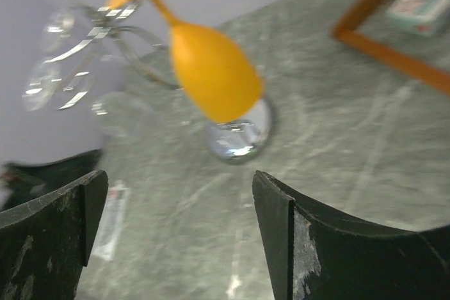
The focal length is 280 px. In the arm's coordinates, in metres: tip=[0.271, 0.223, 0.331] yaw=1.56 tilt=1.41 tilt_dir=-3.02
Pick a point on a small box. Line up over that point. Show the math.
Small box: at (421, 12)
Going straight down, the gripper lands at: (335, 248)
Gap right in the picture: about 0.181 m
Gap up in the picture: about 0.269 m
Picture right, in the arm's axes = (cos(yaw), sin(yaw)) = (cos(1.56), sin(1.56)) = (0.011, 1.000)
Picture up, in the arm's axes = (-sin(yaw), cos(yaw)) = (-1.000, 0.011)
Move = gap right * picture right + gap up * picture up = 0.181 * (0.011, 1.000) + 0.269 * (-1.000, 0.011) = (-0.267, 0.184) m
Goal = tip + move = (0.271, 0.223) + (-0.267, 0.184) = (0.004, 0.407) m
Distance to move = sqrt((-0.267)^2 + 0.184^2) = 0.324 m
Lined up already (within 0.02 m)? 0.324 >= 0.02, so no
